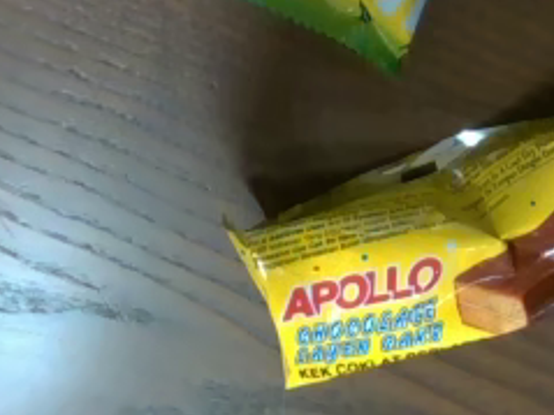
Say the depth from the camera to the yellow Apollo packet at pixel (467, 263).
approx. 18.4 cm
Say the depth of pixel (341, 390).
approx. 21.4 cm
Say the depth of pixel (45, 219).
approx. 20.2 cm
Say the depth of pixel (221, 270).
approx. 20.6 cm
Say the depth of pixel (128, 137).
approx. 19.9 cm
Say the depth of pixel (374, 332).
approx. 18.9 cm
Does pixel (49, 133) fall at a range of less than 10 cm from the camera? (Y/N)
N
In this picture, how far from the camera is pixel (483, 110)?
approx. 20.2 cm
